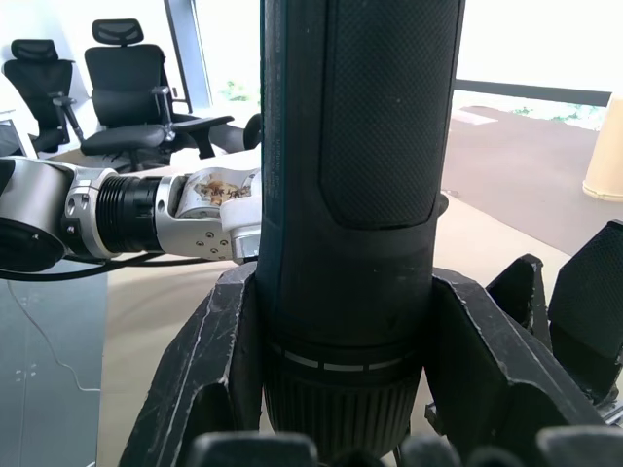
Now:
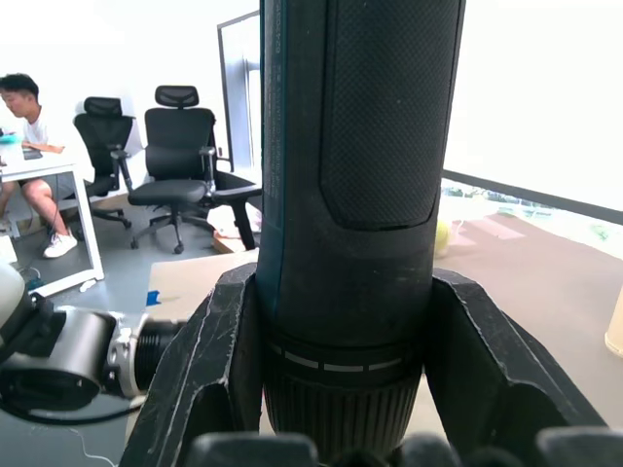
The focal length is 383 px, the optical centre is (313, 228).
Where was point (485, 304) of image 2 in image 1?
on the gripper
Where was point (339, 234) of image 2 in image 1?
moved
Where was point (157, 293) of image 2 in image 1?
hidden
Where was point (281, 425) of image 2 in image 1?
on the gripper
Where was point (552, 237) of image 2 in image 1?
[524, 120]
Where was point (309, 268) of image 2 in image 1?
on the gripper
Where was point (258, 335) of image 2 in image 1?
on the gripper
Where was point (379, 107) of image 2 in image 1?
on the gripper
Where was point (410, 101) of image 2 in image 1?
on the gripper
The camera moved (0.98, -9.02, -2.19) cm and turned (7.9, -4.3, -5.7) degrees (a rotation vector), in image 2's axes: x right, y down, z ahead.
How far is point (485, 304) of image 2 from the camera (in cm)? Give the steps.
Same point in image 1: it moves with the camera, so can't triangulate
Depth ~ 7.1 cm
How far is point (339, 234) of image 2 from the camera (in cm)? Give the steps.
Same point in image 1: it moved, so can't triangulate
Depth ~ 6.7 cm
